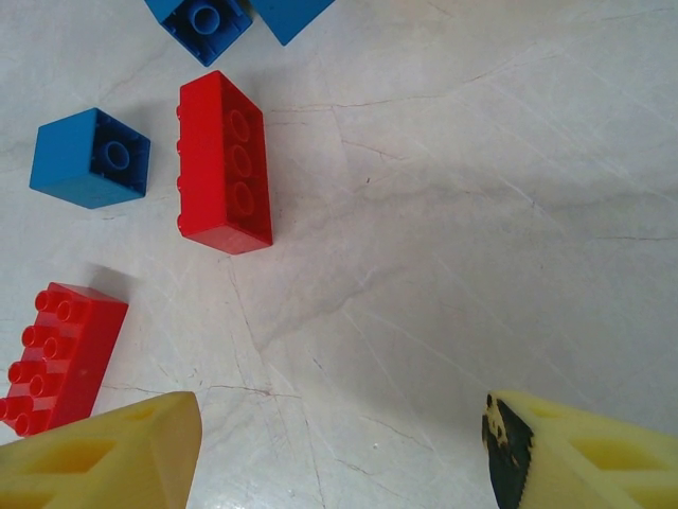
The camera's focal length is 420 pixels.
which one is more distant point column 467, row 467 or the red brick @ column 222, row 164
the red brick @ column 222, row 164

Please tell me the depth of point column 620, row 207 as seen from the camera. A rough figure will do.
12 cm

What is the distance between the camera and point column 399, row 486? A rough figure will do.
13 cm

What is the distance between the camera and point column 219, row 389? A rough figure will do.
16 cm

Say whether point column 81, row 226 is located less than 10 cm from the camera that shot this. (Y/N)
N

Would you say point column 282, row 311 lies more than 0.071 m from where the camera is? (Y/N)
Y

